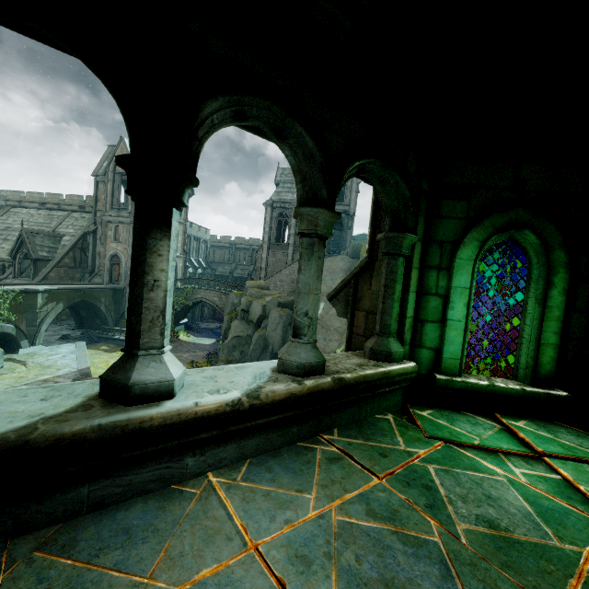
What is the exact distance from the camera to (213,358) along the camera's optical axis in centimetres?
3048

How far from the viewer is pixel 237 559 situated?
156 cm

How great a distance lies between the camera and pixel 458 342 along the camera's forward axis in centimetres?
370

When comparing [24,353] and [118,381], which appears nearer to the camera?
[118,381]

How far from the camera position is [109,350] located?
1118 inches

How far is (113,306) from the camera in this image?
32.1 m

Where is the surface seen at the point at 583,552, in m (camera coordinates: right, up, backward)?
(1.81, -1.61, -1.84)

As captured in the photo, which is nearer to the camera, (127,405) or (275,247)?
(127,405)

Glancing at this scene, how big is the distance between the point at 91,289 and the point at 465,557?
34.3 m

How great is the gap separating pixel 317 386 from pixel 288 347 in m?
0.45

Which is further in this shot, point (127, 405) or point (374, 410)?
point (374, 410)

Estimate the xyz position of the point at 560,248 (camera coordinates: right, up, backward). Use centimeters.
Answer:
(316, 55, -351)

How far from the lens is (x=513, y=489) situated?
2373 mm

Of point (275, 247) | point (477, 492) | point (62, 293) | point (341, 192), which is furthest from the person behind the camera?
point (341, 192)

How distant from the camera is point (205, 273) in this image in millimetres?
51031

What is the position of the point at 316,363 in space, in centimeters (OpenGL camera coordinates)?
(20, -64, -272)

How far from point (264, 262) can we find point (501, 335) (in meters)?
30.6

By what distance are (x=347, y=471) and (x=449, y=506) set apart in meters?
0.74

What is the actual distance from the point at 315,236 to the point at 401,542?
7.36 feet

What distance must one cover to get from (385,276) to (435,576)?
2.65 metres

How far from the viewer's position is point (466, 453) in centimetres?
283

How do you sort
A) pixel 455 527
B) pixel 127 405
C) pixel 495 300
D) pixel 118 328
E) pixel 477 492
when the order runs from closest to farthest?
pixel 127 405, pixel 455 527, pixel 477 492, pixel 495 300, pixel 118 328

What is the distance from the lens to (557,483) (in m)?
2.50
